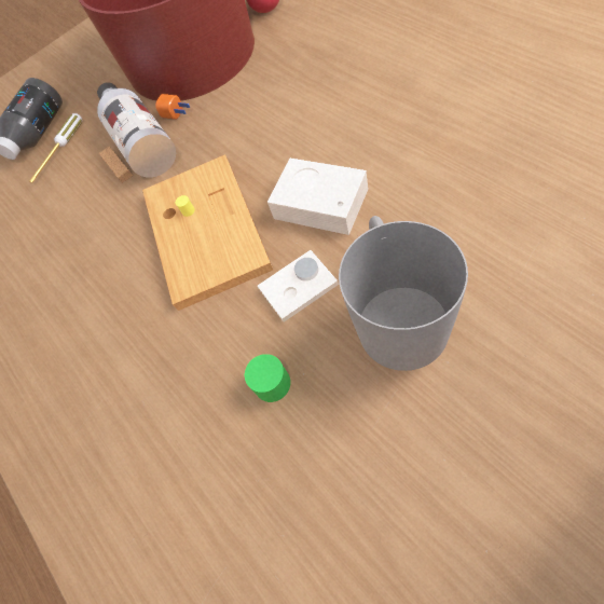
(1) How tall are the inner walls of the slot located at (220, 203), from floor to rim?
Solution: 4 mm
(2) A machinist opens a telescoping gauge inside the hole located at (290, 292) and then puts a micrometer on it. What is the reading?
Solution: 15 mm
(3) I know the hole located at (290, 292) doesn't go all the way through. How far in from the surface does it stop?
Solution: 5 mm
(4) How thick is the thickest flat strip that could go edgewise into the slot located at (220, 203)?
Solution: 21 mm
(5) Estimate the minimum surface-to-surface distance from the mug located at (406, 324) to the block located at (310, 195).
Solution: 49 mm
